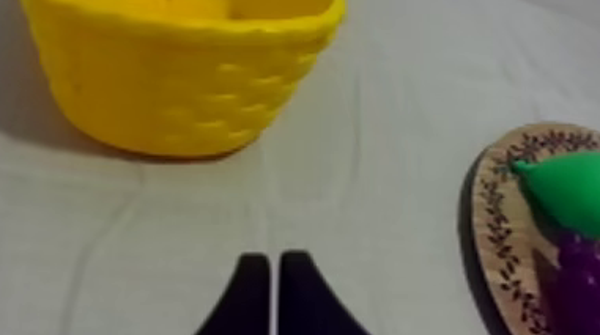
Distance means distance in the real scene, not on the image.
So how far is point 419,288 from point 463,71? 27.1 cm
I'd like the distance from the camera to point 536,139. 49.2 cm
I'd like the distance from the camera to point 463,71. 56.3 cm
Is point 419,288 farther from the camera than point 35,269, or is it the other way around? Point 419,288
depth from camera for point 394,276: 36.7 cm
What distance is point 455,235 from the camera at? 40.7 cm
